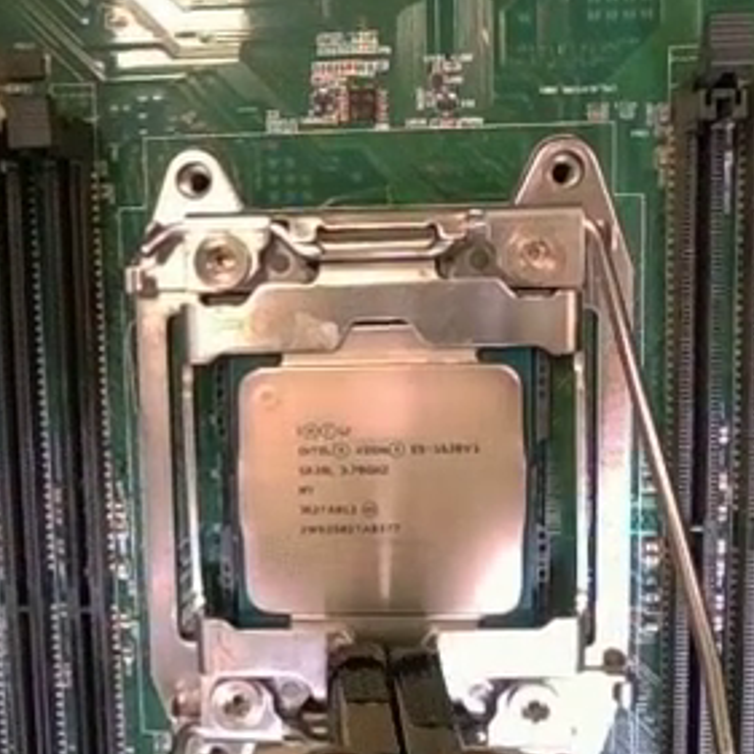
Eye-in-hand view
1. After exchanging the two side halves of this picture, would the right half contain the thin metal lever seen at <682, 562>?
No.
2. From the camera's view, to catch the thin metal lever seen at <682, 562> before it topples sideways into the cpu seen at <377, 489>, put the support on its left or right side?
Left.
